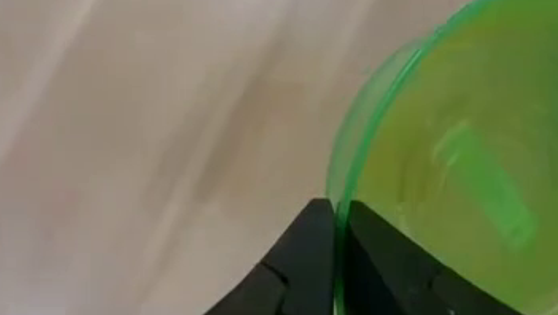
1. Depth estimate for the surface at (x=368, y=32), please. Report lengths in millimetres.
Approximately 215 mm.
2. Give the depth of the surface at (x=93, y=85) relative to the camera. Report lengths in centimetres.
Approximately 18.7 cm.
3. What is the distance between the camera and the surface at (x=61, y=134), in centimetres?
Approximately 18.6 cm.
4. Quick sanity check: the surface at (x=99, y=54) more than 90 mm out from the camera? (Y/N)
Y.
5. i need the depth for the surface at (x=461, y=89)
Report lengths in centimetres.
Approximately 13.3 cm.
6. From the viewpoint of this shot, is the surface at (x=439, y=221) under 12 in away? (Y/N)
Y.
